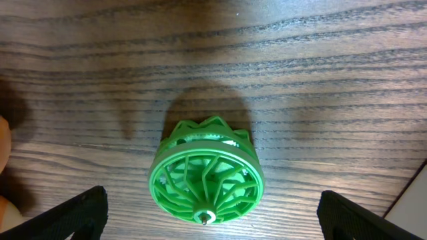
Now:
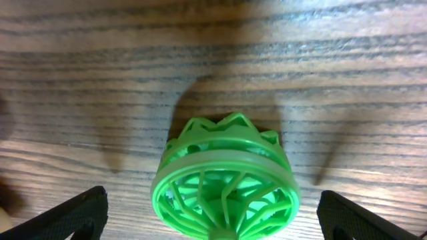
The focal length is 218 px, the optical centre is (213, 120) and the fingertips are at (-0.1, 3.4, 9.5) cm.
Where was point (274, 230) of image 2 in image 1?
[247, 208]
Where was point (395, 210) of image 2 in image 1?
[352, 197]
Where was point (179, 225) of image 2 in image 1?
[170, 205]
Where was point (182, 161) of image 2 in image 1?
[172, 150]
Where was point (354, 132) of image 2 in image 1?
[307, 129]
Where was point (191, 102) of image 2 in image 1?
[179, 108]
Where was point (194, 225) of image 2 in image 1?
[182, 202]
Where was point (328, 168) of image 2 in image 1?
[292, 161]
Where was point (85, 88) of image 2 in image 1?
[98, 98]
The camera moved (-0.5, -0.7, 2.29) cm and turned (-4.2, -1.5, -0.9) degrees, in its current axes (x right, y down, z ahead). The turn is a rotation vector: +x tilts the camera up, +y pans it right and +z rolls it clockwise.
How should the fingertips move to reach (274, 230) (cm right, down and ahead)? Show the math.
In image 1: (247, 208)
Lens distortion: small
Without the rotation = (247, 208) rotated by (4.2, 1.5, 0.9) degrees = (251, 191)
Shift in y = 191 − 230 = -39 px
Pixels from centre = 191 − 120 = 71 px
Depth = (focal length × move down − pixels from centre × move ahead) / shift = (218 × (-0.7) − 71 × 2.29) / (-39) = (-152.6 − 162.59) / (-39) = -315.19 / (-39) = 8.1 cm
Right of the camera = (x − centre x) × depth / focal length = (274 − 213) × 8.1 / 218 = 2.3 cm
Down from the camera = (y − centre y) × depth / focal length = (230 − 120) × 8.1 / 218 = 4.1 cm
Offset = (right, down, depth) − fingertips = (2.3, 4.1, 8.1) − (-0.1, 3.4, 9.5) = (2.4, 0.7, -1.4) cm
Is that point where the fingertips would close? maybe
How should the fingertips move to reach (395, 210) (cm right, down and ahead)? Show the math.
In image 1: (352, 197)
Lens distortion: small
Without the rotation = (352, 197) rotated by (4.2, 1.5, 0.9) degrees = (356, 183)
Shift in x = 356 − 395 = -39 px
Pixels from centre = 356 − 213 = 143 px
Depth = (focal length × move right − pixels from centre × move ahead) / shift = (218 × (-0.5) − 143 × 2.29) / (-39) = (-109 − 327.47) / (-39) = -436.47 / (-39) = 11.2 cm
Right of the camera ≈ 9.5 cm
Down from the camera ≈ 4.7 cm
Offset = (right, down, depth) − fingertips = (9.5, 4.7, 11.2) − (-0.1, 3.4, 9.5) = (9.6, 1.3, 1.7) cm
Is that point where the fingertips would close? no
